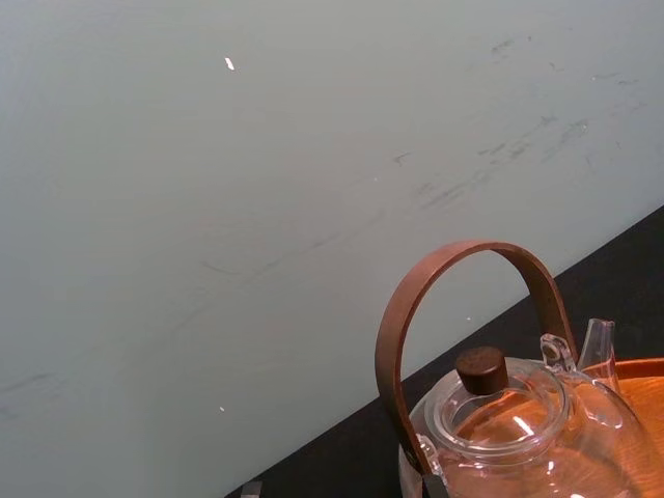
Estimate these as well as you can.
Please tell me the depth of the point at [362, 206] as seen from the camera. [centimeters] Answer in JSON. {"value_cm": 42}
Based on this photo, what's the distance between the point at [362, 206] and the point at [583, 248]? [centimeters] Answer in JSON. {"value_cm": 30}
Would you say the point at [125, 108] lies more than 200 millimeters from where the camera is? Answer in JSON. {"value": true}
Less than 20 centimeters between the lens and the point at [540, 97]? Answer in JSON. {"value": false}
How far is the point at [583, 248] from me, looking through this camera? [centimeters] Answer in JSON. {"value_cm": 51}
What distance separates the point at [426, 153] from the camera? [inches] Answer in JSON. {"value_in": 17}
